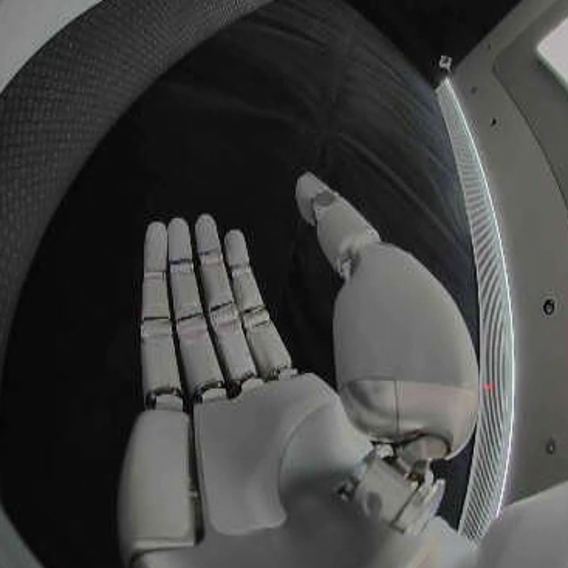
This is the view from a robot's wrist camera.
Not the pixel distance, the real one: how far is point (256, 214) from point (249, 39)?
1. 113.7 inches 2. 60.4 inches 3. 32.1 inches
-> 3
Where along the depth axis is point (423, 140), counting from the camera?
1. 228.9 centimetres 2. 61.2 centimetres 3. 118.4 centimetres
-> 3
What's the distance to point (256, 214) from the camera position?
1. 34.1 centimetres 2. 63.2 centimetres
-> 2
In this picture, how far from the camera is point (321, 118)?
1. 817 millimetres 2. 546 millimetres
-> 1
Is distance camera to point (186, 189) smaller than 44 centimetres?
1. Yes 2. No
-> 2
